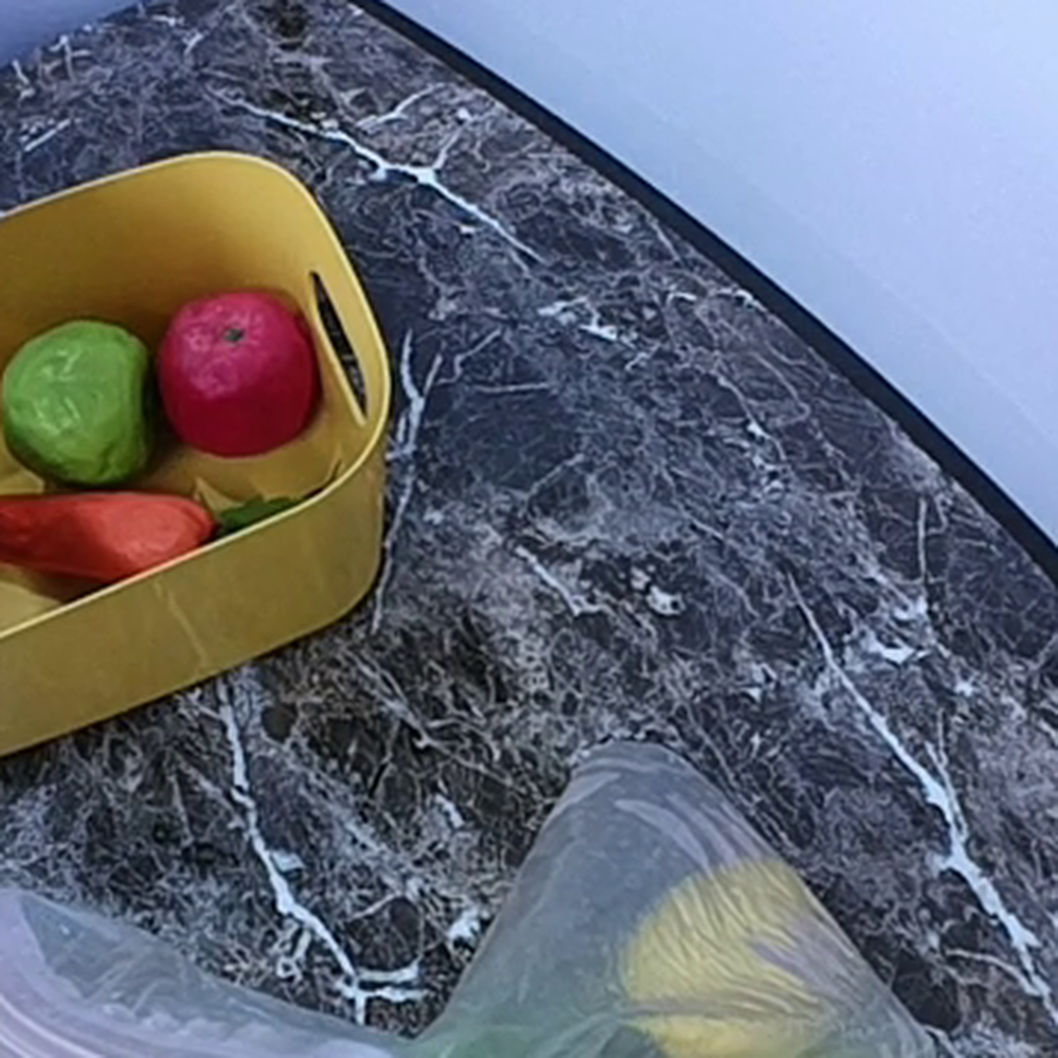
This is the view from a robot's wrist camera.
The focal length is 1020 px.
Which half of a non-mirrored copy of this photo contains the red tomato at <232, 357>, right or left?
Left

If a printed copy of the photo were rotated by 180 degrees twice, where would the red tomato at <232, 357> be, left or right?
Left

